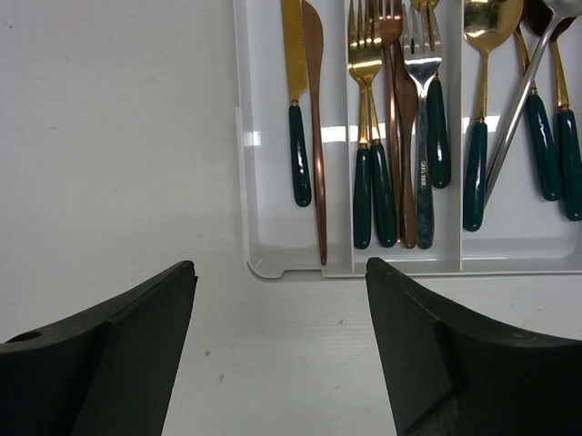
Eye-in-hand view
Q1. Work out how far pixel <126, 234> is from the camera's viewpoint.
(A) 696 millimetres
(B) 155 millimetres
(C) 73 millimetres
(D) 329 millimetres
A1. D

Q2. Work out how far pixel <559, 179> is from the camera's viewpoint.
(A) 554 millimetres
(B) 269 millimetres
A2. B

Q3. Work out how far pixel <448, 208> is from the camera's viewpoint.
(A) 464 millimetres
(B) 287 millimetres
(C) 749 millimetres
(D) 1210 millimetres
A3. B

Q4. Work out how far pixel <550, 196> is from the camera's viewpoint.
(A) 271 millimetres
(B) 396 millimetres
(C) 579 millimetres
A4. A

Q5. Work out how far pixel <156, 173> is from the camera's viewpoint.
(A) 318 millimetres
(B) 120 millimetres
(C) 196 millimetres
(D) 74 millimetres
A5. A

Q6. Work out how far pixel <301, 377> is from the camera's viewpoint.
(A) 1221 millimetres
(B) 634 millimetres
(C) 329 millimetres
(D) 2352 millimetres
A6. C

